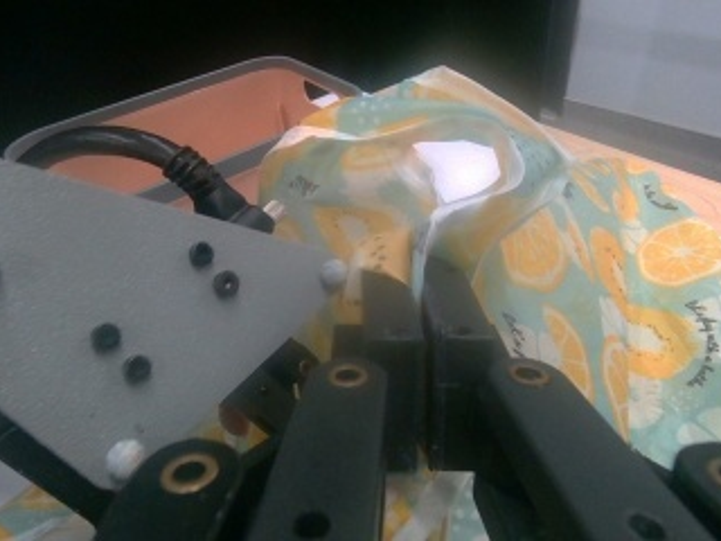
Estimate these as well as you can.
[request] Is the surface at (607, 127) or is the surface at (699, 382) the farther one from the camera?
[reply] The surface at (607, 127) is the more distant one.
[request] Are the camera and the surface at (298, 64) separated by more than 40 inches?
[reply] No.
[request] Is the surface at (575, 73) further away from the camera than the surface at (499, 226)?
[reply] Yes.
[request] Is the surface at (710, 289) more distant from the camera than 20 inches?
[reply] No.
